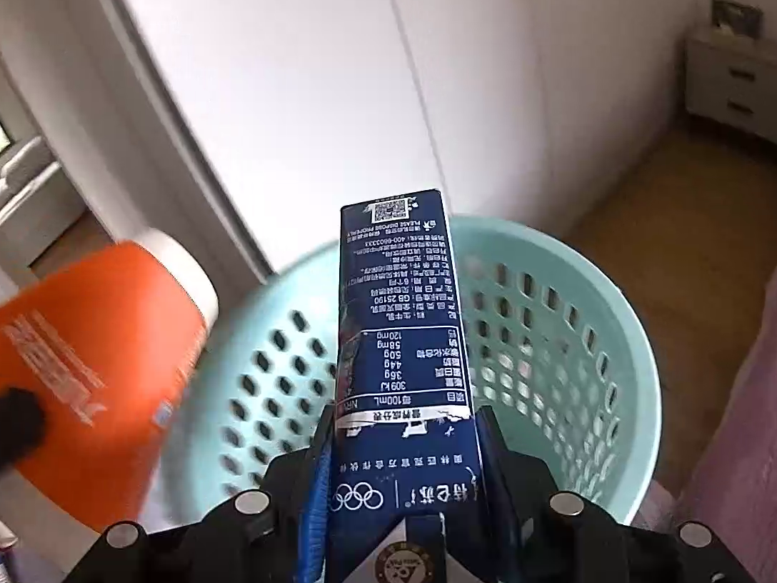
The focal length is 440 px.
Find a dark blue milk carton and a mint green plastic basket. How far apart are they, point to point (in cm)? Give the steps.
Dark blue milk carton: pixel (405, 491), depth ≈ 9.3 cm
Mint green plastic basket: pixel (560, 358), depth ≈ 29.4 cm
Offset across the image ≈ 10.6 cm
Depth offset = 29.4 − 9.3 = 20.1 cm
Distance = √(offset across the image² + depth offset²) = √(10.6² + 20.1²) = 22.7 cm
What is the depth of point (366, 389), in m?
0.112
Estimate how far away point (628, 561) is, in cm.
6.2
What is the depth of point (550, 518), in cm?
7.3
